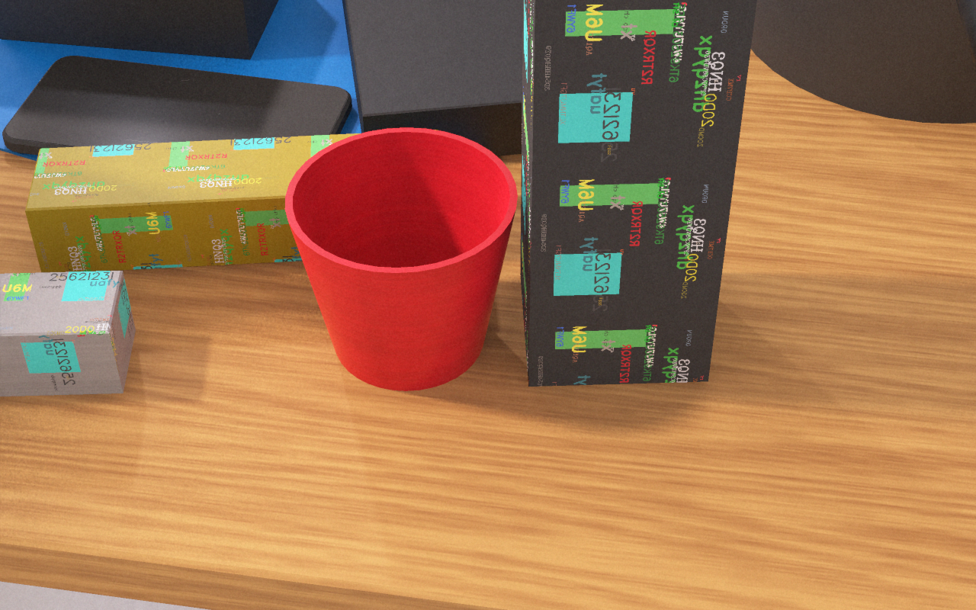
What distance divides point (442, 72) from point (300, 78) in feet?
0.301

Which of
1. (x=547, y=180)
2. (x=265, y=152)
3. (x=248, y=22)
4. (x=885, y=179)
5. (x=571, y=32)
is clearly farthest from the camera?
(x=248, y=22)

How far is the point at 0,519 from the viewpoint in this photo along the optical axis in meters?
0.586

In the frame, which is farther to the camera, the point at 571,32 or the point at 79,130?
the point at 79,130

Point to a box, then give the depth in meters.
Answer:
(166, 203), 0.665 meters

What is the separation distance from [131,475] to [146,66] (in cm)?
27.0

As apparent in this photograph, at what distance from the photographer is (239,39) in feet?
2.635

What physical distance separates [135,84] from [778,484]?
0.388 m

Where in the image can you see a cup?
(402, 225)

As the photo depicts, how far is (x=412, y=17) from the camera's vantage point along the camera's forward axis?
78.2 centimetres

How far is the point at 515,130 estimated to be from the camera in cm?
73.9

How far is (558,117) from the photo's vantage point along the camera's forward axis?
54.4 centimetres

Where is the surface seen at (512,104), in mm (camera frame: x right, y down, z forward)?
(12, -94, 729)

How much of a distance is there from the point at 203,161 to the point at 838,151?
30.4 centimetres

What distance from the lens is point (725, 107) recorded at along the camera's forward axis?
0.544 metres

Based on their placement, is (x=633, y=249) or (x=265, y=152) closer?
(x=633, y=249)

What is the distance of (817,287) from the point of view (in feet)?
2.231

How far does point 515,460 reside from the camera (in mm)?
606

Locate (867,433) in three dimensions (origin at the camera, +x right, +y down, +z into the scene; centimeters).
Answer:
(15.1, 5.1, 61.6)
